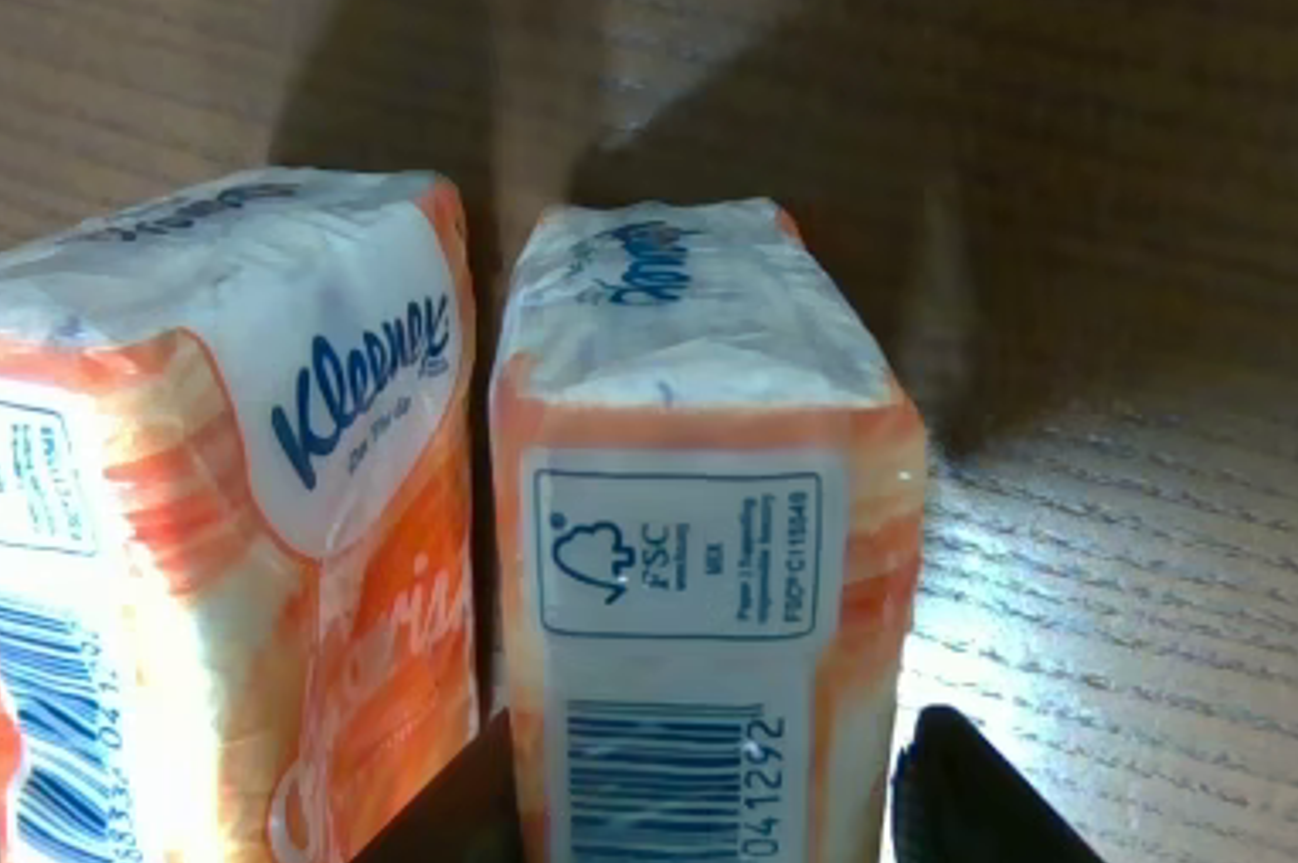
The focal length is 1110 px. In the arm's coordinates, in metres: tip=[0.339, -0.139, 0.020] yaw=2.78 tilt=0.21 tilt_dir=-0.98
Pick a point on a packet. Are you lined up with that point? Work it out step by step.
Packet: at (174, 385)
Where the gripper would land: (704, 765)
Gap right in the image ≈ -0.031 m
Gap up in the image ≈ 0.040 m
Image right, in the arm's axes = (cos(yaw), sin(yaw)) = (cos(2.78), sin(2.78)) = (-0.935, 0.354)
Image up, in the arm's axes = (-sin(yaw), cos(yaw)) = (-0.354, -0.935)
Move = gap right × image right + gap up × image up = -0.031 × (-0.935, 0.354) + 0.040 × (-0.354, -0.935) = (0.015, -0.048) m
Target = tip + move = (0.339, -0.139) + (0.015, -0.048) = (0.354, -0.187) m
Distance to move = √(0.015² + (-0.048)²) = 0.050 m
Lined up (within 0.02 m)? 0.050 ≥ 0.02, so no
